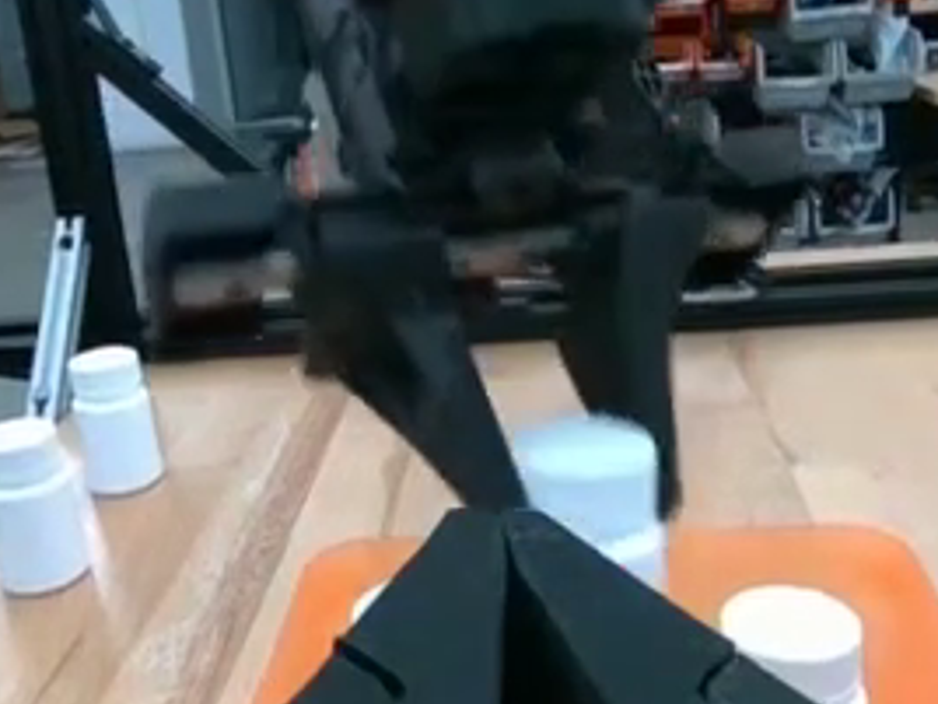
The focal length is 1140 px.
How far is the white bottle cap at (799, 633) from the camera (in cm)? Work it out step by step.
Actual size ≈ 3.8 cm
Opposite edges: (738, 595), (863, 673)
Size in the image = √((863 − 738)² + (673 − 595)²) = 147 px
Distance = focal length × actual size / size in the image = 1140 × 3.8 / 147 = 29.5 cm
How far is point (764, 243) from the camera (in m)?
0.33
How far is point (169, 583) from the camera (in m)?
0.50
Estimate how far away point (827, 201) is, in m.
2.44
